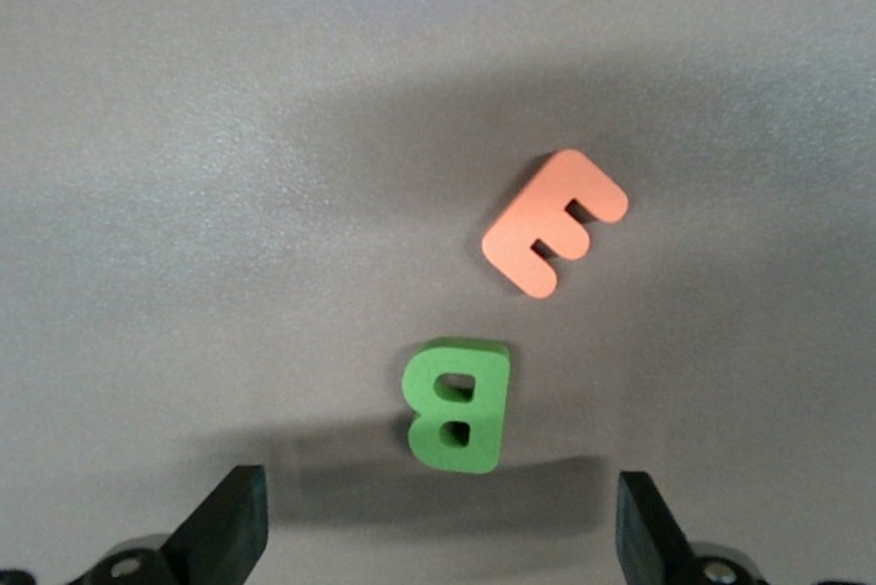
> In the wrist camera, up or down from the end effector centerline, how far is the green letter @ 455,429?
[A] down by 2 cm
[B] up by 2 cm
B
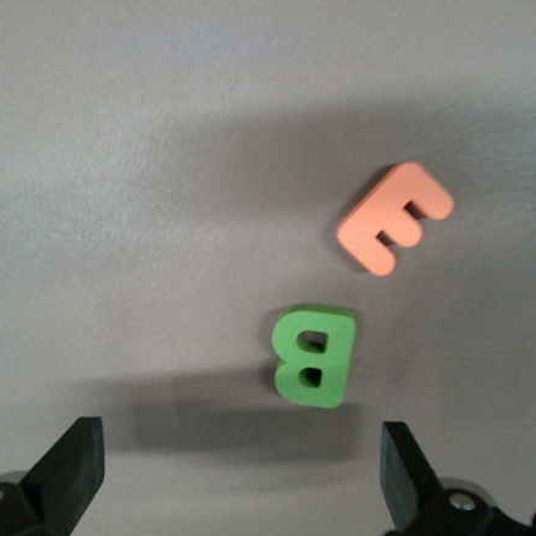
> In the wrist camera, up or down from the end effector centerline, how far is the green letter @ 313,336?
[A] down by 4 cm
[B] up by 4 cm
B
